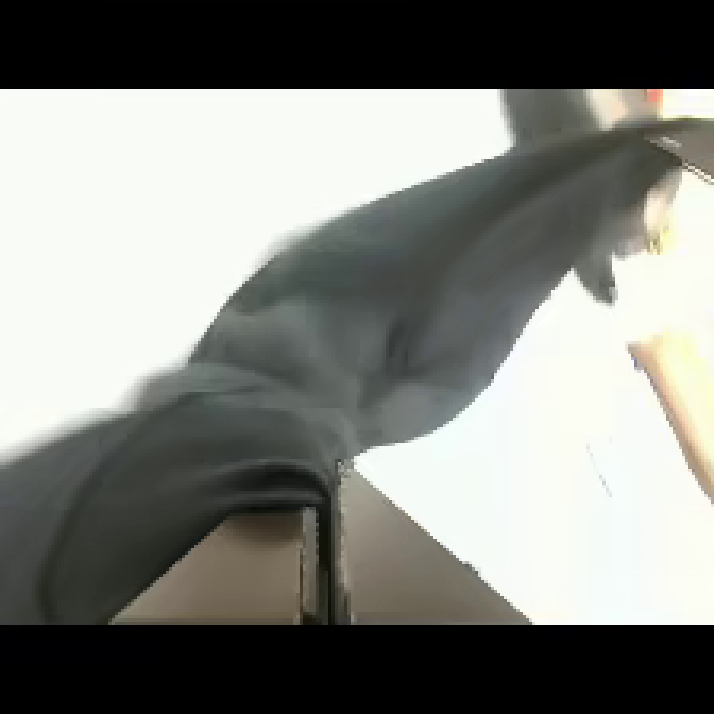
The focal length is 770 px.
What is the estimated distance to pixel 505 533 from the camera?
0.782 m

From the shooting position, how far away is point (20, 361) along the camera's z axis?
1.615 ft

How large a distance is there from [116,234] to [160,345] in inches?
3.51

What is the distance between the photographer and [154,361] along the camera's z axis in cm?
55.8

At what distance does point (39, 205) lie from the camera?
52.7 cm

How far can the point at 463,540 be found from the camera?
28.97 inches

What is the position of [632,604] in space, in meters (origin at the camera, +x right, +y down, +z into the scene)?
(0.351, 0.275, 0.897)

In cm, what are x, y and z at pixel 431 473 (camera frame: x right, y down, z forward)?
(9.4, 9.9, 73.1)

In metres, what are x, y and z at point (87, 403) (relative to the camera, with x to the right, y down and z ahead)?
(-0.164, 0.023, 0.513)

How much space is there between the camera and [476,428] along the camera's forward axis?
804 millimetres

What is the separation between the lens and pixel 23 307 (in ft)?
1.655

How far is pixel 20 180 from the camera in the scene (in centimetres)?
52.0

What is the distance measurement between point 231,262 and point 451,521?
1.050ft

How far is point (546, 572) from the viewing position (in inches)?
31.72
